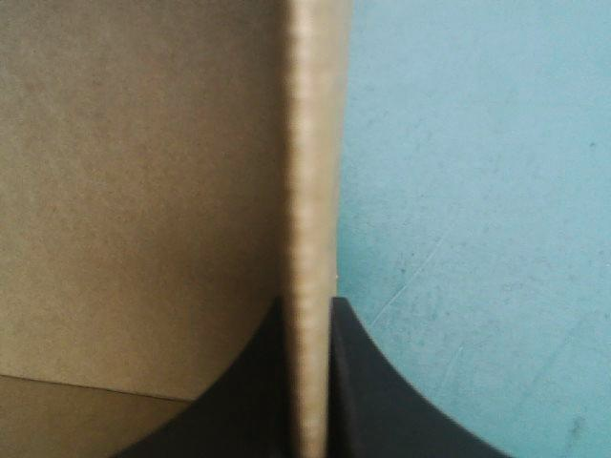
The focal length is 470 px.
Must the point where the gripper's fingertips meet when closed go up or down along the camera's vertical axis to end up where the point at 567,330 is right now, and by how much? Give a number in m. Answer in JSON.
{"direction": "down", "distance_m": 0.031}

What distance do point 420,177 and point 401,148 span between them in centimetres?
1.8

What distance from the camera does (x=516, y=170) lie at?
0.807ft

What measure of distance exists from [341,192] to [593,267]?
0.443 feet

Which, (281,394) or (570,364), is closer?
(281,394)

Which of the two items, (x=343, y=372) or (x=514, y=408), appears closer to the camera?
(x=343, y=372)

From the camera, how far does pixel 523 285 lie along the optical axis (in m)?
0.245

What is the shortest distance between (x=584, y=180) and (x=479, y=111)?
0.065m

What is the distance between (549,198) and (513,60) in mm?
74

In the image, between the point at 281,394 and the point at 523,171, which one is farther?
the point at 523,171

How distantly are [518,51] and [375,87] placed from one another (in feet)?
0.252

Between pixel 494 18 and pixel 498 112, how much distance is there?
4.9cm

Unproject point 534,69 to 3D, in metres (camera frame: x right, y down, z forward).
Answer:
(0.119, -0.072, 0.248)

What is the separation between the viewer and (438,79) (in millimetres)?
247

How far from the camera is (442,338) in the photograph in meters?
0.243

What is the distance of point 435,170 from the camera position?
0.245 m

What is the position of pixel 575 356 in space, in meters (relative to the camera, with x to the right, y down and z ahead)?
(0.138, 0.077, 0.244)

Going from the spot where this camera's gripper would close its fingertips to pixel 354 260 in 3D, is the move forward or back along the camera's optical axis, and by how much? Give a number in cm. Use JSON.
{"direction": "forward", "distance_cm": 12.1}

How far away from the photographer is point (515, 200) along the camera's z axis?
0.246 meters

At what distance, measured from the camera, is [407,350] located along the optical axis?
0.243 metres

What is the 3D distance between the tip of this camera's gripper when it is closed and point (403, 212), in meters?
0.135

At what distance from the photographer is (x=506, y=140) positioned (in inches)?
9.70

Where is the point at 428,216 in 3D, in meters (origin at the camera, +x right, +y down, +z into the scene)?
(0.064, 0.005, 0.245)

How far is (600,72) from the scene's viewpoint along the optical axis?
24.7 cm

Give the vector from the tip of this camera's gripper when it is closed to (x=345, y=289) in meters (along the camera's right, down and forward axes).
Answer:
(0.019, 0.011, 0.121)
